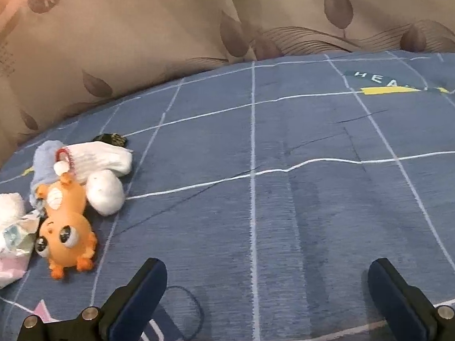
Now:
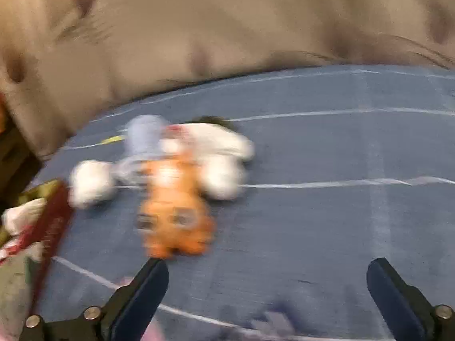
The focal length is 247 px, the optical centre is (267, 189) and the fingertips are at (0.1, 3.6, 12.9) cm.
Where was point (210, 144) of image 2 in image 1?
[91, 161]
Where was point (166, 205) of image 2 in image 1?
[50, 226]
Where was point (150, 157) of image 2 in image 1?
[46, 182]
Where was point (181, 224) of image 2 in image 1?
[64, 243]
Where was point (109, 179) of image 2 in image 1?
[18, 208]
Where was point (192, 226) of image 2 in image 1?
[74, 244]
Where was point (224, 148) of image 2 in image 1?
[106, 164]
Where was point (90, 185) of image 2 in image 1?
[4, 217]
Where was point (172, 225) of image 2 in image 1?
[57, 244]
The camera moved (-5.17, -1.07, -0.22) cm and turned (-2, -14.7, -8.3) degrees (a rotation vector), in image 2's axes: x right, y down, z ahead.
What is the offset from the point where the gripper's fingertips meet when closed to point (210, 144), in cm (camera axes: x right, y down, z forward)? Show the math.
In image 1: (91, 161)
Lens distortion: too large to triangulate
Depth by eye ≈ 22.4 cm
Right of the camera ≈ -5.3 cm
Down from the camera ≈ -4.3 cm
From the fingertips = (right, down, depth) − fingertips = (-5.3, -4.3, 22.4) − (0.1, 3.6, 12.9) = (-5.4, -7.9, 9.5) cm
Is that point where the fingertips would close? no
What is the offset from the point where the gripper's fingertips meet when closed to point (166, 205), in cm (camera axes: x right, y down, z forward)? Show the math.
In image 1: (50, 226)
Lens distortion: too large to triangulate
Depth by eye ≈ 17.3 cm
Right of the camera ≈ -7.5 cm
Down from the camera ≈ 1.2 cm
From the fingertips = (right, down, depth) − fingertips = (-7.5, 1.2, 17.3) − (0.1, 3.6, 12.9) = (-7.6, -2.4, 4.4) cm
Is that point where the fingertips would close? no
